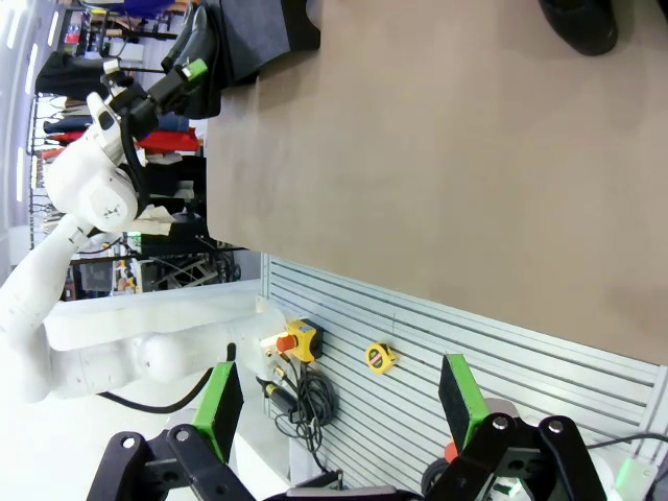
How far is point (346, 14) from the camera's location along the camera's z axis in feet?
1.733

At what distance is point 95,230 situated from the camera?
0.611 metres

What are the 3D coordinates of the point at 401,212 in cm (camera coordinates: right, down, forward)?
(9.1, -6.0, 49.2)

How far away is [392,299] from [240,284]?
70.88 inches

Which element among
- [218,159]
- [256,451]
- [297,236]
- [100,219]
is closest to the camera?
[100,219]

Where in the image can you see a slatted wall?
[470,346]

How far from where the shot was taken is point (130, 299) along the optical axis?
1917mm

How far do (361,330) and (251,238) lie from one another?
1.032ft

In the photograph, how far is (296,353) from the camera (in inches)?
34.49

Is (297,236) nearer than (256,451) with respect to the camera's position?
Yes

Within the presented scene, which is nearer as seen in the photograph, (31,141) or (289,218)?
(289,218)

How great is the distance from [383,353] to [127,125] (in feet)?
1.989

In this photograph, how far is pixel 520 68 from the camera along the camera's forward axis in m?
0.334

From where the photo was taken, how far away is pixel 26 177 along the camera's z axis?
396.2cm

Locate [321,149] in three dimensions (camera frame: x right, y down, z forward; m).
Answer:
(-0.017, -0.179, 0.610)

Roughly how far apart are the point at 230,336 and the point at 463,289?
652mm

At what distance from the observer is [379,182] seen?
51.8 cm

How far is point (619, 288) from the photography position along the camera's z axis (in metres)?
0.282
